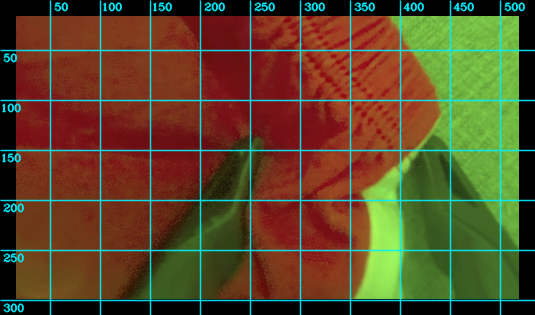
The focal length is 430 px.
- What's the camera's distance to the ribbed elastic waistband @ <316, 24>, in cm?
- ~8 centimetres
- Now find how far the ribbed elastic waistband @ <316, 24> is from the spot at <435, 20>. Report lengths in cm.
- ~5 centimetres
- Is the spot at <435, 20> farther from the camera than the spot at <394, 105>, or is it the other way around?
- the spot at <435, 20>
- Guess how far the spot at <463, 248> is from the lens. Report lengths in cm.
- ~7 centimetres
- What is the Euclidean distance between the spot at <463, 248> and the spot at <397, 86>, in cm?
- ~3 centimetres
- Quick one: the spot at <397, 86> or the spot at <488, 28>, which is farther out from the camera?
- the spot at <488, 28>
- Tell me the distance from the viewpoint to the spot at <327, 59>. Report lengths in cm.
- ~8 centimetres
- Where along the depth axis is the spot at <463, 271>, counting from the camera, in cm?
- ~7 centimetres
